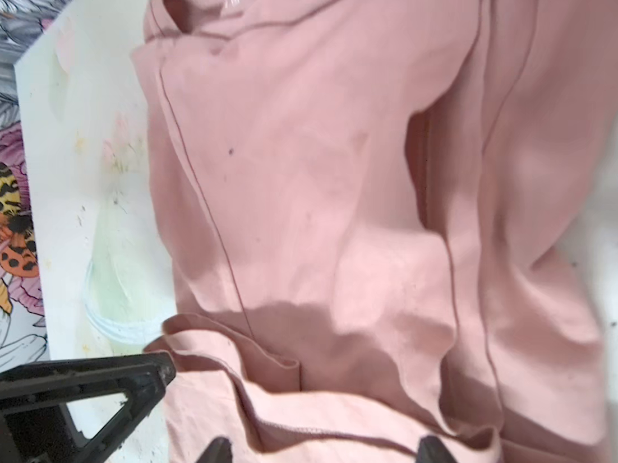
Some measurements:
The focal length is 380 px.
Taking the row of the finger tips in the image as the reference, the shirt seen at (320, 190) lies above it.
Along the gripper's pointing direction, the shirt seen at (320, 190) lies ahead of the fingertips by 9.8 cm.
